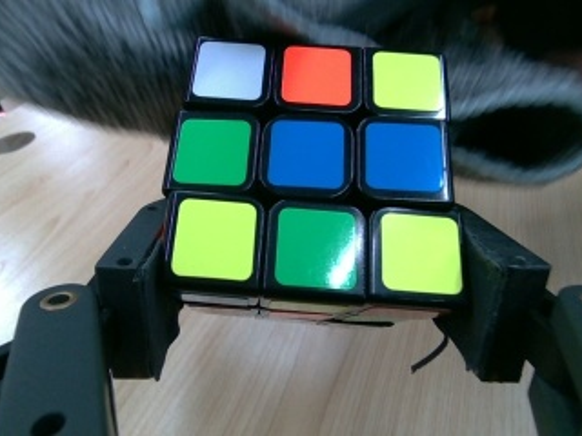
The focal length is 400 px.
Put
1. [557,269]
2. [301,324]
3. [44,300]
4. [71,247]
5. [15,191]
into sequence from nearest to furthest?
[44,300] < [301,324] < [557,269] < [71,247] < [15,191]

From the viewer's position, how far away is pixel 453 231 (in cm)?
8.6

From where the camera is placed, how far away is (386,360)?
0.614 ft

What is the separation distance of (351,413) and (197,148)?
13.7cm

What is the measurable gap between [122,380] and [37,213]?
0.182 metres

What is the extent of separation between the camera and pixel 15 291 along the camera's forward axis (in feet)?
0.759

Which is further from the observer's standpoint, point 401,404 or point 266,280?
point 401,404

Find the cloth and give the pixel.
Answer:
[511,117]

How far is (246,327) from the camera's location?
204 millimetres

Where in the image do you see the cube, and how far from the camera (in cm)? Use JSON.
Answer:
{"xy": [311, 171], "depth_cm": 8.6}

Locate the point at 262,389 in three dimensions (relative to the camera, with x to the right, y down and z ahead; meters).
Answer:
(-0.013, 0.078, 0.178)

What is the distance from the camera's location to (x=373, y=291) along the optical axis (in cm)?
8.0

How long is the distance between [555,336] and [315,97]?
6.4 cm

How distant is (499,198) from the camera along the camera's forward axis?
10.87 inches

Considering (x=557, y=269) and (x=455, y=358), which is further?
(x=557, y=269)

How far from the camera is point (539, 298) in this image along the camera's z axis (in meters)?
0.074

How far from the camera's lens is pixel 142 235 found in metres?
0.082

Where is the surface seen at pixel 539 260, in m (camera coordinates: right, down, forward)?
(0.045, 0.008, 0.075)

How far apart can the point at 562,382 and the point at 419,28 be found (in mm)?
102
